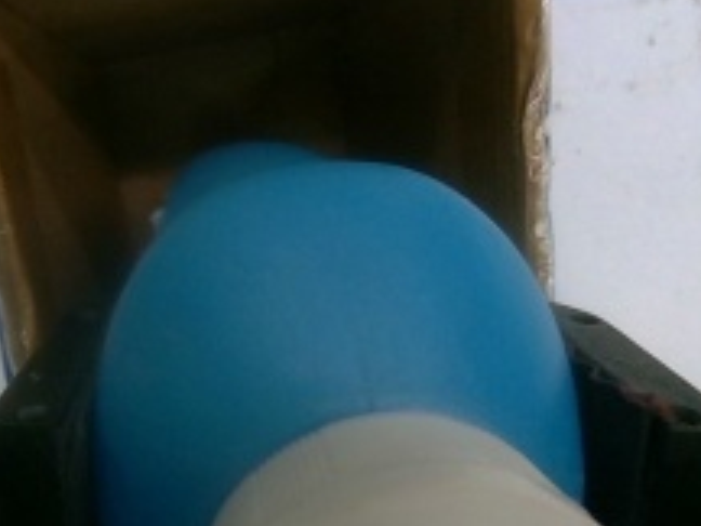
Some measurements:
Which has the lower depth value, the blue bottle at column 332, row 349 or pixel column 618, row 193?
Of the blue bottle at column 332, row 349 and pixel column 618, row 193, the one in front from the camera's view is the blue bottle at column 332, row 349.
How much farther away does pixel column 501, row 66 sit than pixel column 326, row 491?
The camera's distance to pixel column 501, row 66 is greater than its distance to pixel column 326, row 491 by 3.2 inches.
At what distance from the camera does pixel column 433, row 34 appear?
Pixel column 433, row 34 lies at roughly 6.7 inches from the camera.
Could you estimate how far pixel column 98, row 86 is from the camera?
From where the picture was taken, pixel column 98, row 86 is about 9.9 inches away.
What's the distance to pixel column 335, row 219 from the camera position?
The estimated depth of pixel column 335, row 219 from the camera is 3.2 inches.
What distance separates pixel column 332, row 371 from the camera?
In camera coordinates, pixel column 332, row 371 has a depth of 2.8 inches.
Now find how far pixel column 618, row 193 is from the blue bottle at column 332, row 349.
From the blue bottle at column 332, row 349 to pixel column 618, row 193 it is 10.4 inches.
